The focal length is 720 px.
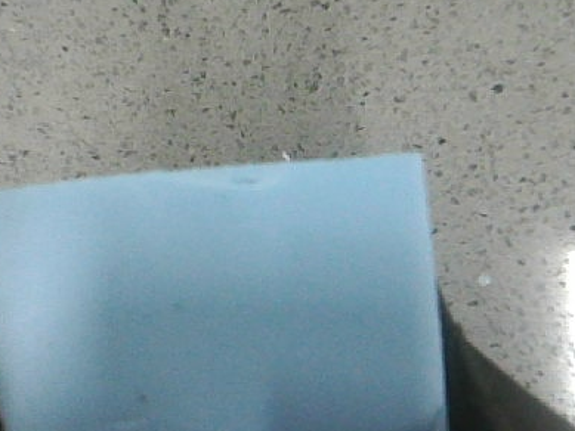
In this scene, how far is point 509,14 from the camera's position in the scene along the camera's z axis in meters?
0.230

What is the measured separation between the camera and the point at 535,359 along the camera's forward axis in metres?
0.212

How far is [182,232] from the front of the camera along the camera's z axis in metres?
0.092

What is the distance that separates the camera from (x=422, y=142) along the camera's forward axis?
0.751 ft

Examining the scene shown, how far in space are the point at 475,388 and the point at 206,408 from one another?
3.4 cm

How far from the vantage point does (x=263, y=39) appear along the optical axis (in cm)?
24.6

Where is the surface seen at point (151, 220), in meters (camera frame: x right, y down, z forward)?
(-0.017, 0.001, 0.092)

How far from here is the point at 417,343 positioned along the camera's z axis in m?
0.095

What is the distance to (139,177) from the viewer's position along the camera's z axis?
0.301 ft

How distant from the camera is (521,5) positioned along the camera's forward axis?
0.230 m

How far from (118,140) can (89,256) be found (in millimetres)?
165

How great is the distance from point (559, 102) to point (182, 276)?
16.7 centimetres

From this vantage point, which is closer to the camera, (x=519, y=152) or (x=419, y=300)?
(x=419, y=300)

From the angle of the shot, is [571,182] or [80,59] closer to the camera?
[571,182]

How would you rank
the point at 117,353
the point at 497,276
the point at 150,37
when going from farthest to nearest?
the point at 150,37, the point at 497,276, the point at 117,353

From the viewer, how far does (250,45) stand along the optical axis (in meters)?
0.247

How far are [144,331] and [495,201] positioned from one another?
0.503 ft

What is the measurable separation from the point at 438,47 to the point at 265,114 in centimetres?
5.9

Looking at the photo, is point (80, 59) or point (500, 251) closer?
point (500, 251)

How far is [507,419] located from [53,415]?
5.6cm

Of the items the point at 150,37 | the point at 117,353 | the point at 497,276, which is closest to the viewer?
the point at 117,353

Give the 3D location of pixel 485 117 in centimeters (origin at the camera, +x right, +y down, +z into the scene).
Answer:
(6.0, -3.0, 22.6)

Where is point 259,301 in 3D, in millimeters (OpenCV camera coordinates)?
(-4, 11, 92)
